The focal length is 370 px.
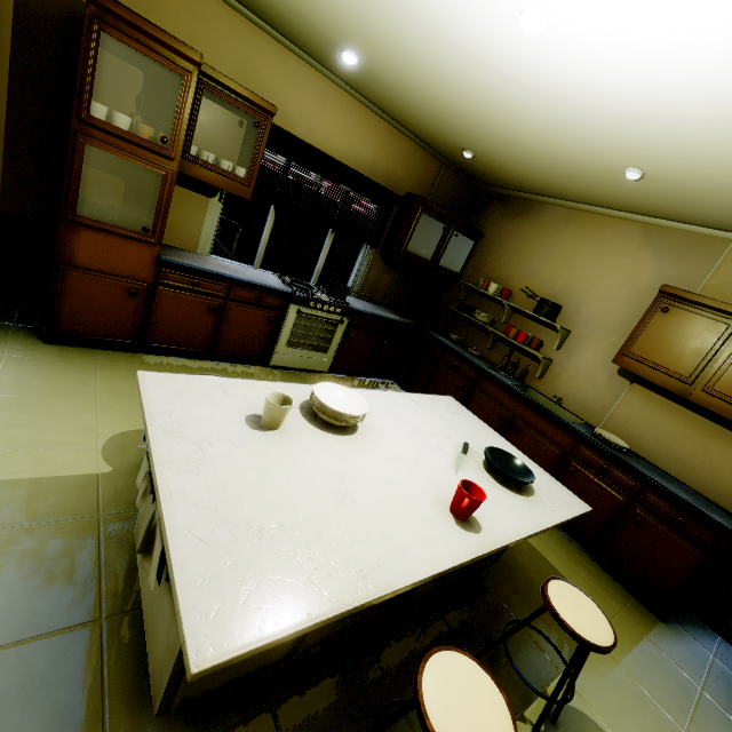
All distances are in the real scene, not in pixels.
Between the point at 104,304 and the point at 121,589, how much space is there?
2149 mm

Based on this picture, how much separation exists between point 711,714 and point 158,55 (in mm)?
5167

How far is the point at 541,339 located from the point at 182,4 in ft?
14.3

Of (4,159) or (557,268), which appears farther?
(557,268)

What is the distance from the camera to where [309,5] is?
244 cm

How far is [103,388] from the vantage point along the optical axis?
2547mm

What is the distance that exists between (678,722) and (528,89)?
3.74m

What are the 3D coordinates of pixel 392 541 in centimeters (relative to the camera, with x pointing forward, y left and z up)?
(120, -9, -58)

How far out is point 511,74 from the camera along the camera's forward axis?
87.2 inches

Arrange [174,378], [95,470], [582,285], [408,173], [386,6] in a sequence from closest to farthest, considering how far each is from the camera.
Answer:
[174,378], [95,470], [386,6], [582,285], [408,173]

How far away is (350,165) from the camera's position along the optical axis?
3.97m

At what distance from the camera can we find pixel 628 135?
230 cm

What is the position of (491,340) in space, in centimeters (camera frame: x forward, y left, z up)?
(446, -153, 31)

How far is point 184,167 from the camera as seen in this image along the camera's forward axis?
2.82m

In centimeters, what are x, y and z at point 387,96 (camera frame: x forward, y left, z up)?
(340, -20, 250)

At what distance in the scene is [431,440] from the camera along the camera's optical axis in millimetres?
1994

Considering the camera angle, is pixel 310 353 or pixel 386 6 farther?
pixel 310 353

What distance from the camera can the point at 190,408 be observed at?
4.60ft

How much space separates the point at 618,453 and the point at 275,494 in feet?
10.0

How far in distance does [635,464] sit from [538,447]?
75cm

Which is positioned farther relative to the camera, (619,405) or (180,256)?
(619,405)

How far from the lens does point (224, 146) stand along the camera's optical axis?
10.3 feet

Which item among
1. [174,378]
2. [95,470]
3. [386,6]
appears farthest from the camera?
[386,6]
